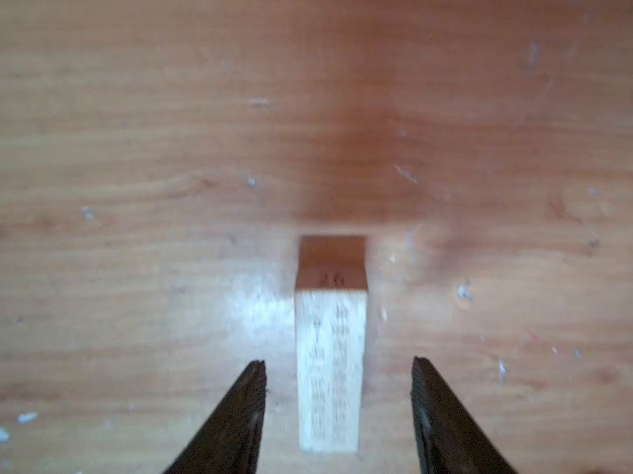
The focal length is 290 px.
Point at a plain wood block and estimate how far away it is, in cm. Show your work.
Pixel: (328, 362)
Edge pixels: (330, 453), (332, 235)
Apparent size = √((332 − 330)² + (453 − 235)²) = 218 px
True size ≈ 8.6 cm
Distance = focal length × true size ÷ apparent size = 290 × 8.6 ÷ 218 = 11.4 cm
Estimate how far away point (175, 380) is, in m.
0.128
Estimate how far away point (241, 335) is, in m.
0.119
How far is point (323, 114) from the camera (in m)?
0.091
